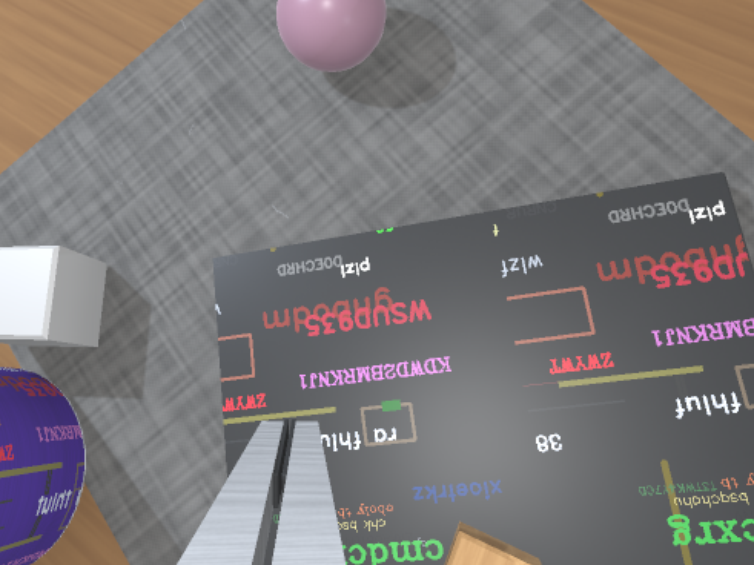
**Does the block seen at (37,297) lie on the left-hand or right-hand side of the gripper?
(A) right (B) left**
(B) left

**How far ahead of the fingertips is the block seen at (37,297), measured along the gripper's pointing direction?
(A) 0.060 metres (B) 0.014 metres (C) 0.007 metres (D) 0.029 metres**
(A) 0.060 metres

**fingers to the ball how far
(A) 0.136 metres (B) 0.021 metres (C) 0.073 metres (D) 0.039 metres**
(A) 0.136 metres

**Please say whether the spot at (476,337) lies to the right of the robot's hand.
(A) No (B) Yes**
(B) Yes

